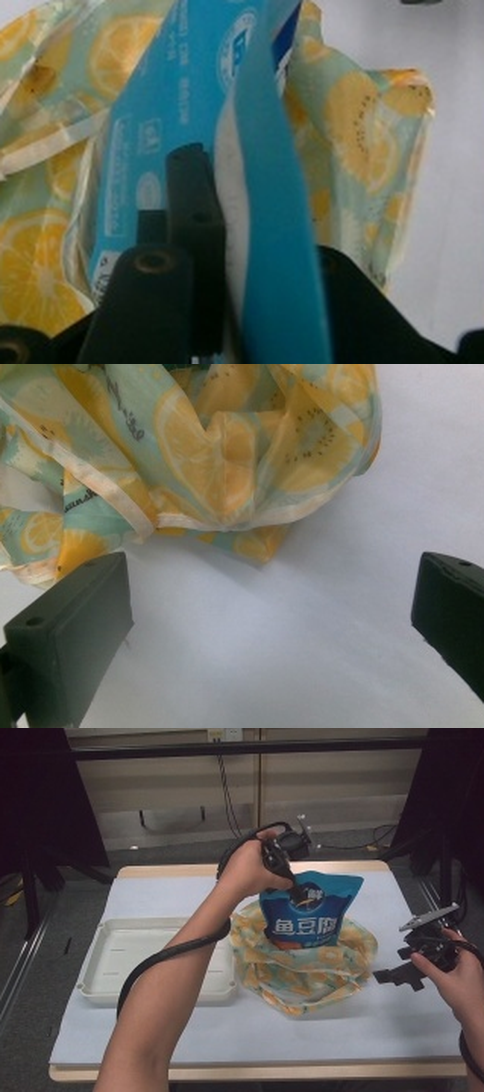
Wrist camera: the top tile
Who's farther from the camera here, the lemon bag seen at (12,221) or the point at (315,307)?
Farther: the lemon bag seen at (12,221)
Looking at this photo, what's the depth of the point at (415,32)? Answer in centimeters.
Its depth is about 36.0 centimeters.
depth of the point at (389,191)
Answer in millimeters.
The depth is 281 millimeters.
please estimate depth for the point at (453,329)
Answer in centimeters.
It's 33.5 centimeters away.
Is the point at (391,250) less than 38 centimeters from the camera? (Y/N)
Y
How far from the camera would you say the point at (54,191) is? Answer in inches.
Its depth is about 7.3 inches.
